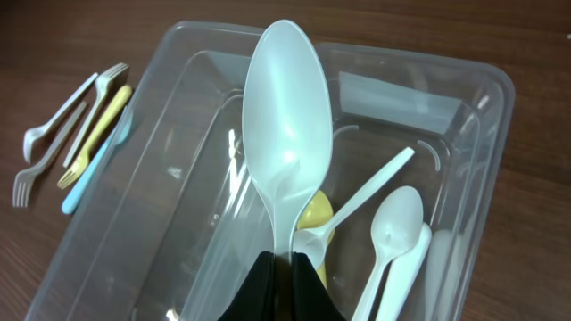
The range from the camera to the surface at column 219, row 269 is 28.5 centimetres.
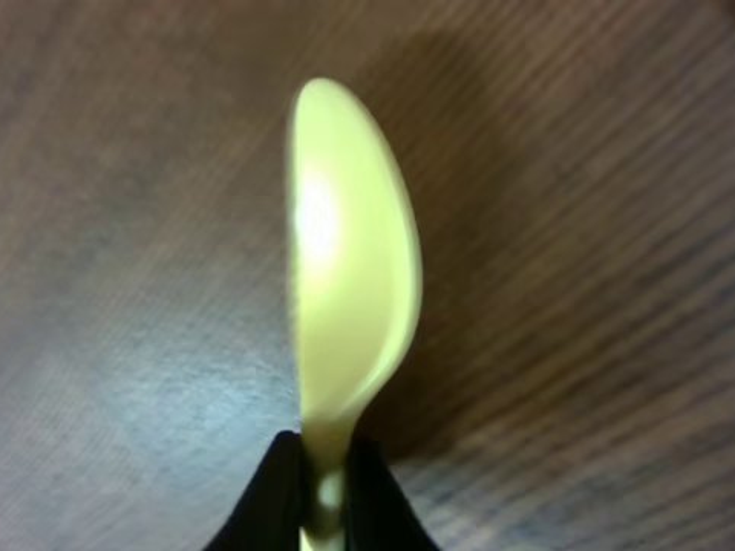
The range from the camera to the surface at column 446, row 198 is 8.8 centimetres.
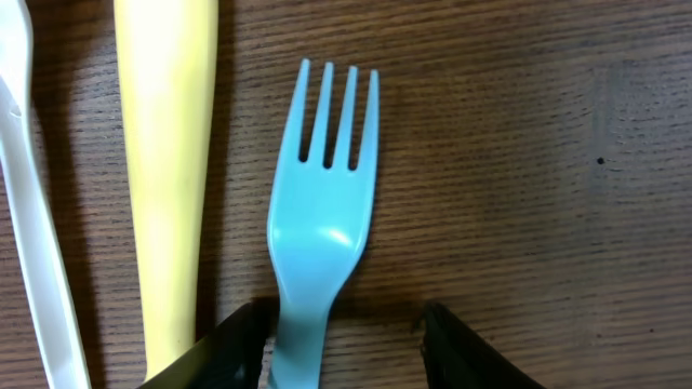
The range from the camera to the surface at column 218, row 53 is 8.6 centimetres.
